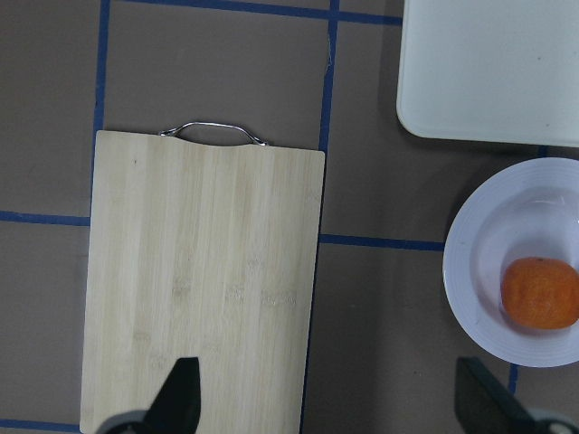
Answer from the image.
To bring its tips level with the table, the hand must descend 30.6 cm.
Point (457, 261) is 2.3 cm above the table.
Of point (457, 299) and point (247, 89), point (457, 299) is higher.
